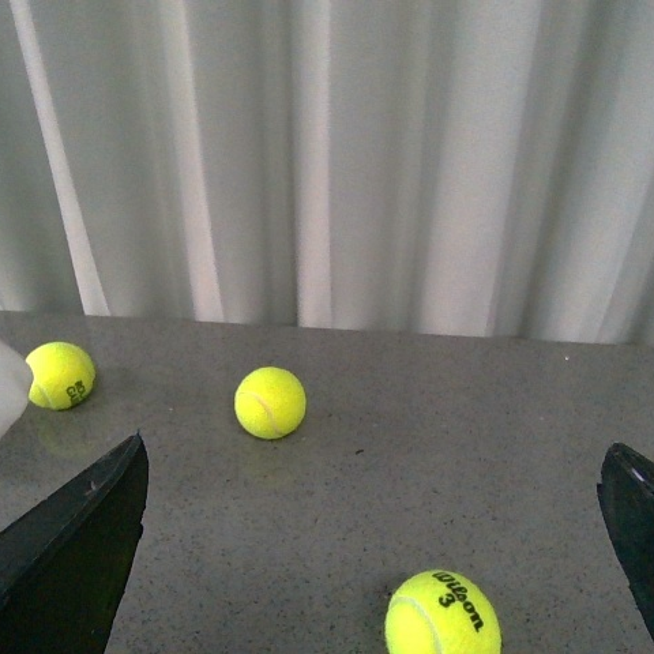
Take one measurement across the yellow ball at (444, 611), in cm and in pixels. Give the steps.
Real size ≈ 6.1 cm
Endpoints: (388, 611), (493, 611)
Size in pixels = 493 - 388 = 105 px
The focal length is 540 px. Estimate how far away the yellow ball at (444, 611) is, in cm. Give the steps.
Depth = focal length · real size / size in pixels = 540 · 6.1 / 105 = 31.4 cm
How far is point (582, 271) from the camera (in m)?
0.66
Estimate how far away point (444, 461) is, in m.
0.50
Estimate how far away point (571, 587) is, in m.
0.39
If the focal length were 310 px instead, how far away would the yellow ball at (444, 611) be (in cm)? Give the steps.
Depth = focal length · real size / size in pixels = 310 · 6.1 / 105 = 18.0 cm
